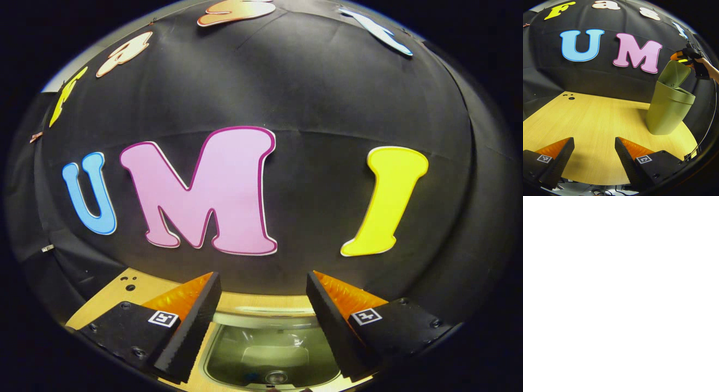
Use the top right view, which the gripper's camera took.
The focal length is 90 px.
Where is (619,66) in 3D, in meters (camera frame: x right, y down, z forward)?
(0.003, -0.255, 0.602)

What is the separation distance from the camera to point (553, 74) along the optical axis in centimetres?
54.4

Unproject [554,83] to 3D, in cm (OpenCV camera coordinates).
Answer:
(-57.2, -16.3, 59.6)

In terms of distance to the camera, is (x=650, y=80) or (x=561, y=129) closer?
(x=561, y=129)

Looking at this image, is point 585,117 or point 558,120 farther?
point 585,117

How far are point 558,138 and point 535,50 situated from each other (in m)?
0.815

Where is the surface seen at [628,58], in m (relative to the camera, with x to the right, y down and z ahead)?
(0.071, -0.317, 0.571)

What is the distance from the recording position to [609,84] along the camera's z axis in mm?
684

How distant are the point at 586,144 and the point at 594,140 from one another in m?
0.042

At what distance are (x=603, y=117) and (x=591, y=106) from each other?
0.501ft

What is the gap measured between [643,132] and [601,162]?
0.985ft

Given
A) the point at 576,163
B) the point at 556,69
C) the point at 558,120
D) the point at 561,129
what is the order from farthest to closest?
1. the point at 556,69
2. the point at 558,120
3. the point at 561,129
4. the point at 576,163

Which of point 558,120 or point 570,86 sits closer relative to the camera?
point 558,120

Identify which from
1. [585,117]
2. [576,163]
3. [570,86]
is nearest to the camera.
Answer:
[576,163]

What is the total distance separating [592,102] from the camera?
2.136 feet

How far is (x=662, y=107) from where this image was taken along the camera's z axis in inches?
15.19

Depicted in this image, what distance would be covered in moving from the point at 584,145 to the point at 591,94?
1.757 ft

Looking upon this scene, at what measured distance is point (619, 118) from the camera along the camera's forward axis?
0.540m

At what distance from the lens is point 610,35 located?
46.6 centimetres

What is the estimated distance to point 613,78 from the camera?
0.652 meters

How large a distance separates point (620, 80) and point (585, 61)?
1.014ft

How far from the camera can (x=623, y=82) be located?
0.677 metres

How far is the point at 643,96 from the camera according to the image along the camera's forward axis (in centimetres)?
74.1
